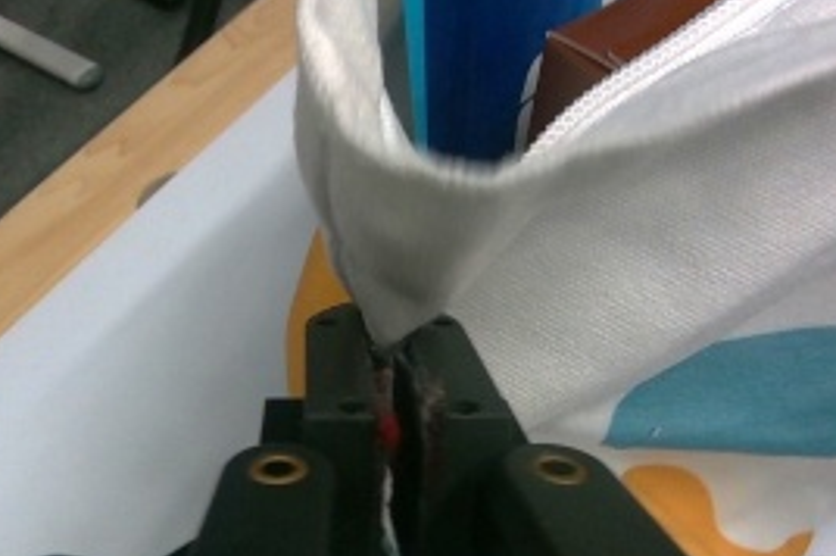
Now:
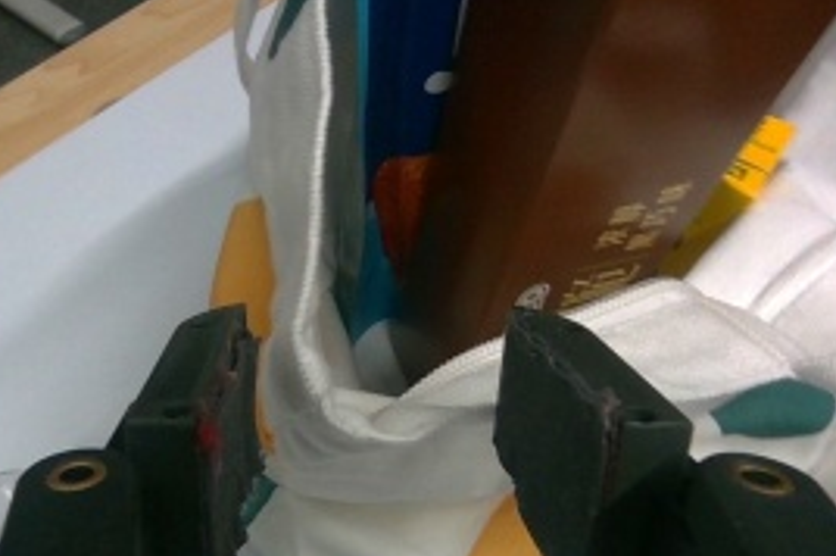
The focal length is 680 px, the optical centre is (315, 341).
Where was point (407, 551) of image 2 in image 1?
out of view
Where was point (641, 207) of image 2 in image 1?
moved
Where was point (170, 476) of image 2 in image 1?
on the gripper
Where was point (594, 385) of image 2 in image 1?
on the gripper
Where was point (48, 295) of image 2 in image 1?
[126, 399]
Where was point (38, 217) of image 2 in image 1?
[105, 317]
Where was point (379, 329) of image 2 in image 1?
hidden
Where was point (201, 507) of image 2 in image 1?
on the gripper
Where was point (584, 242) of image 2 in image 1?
moved
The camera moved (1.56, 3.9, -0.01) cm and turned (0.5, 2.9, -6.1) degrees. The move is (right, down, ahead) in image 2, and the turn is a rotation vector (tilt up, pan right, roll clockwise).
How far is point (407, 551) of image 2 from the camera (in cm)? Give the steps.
Match in image 1: out of view, so can't triangulate
Depth ≈ 21.8 cm
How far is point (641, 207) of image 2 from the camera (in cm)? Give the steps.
Match in image 1: it moved, so can't triangulate
Depth ≈ 17.5 cm
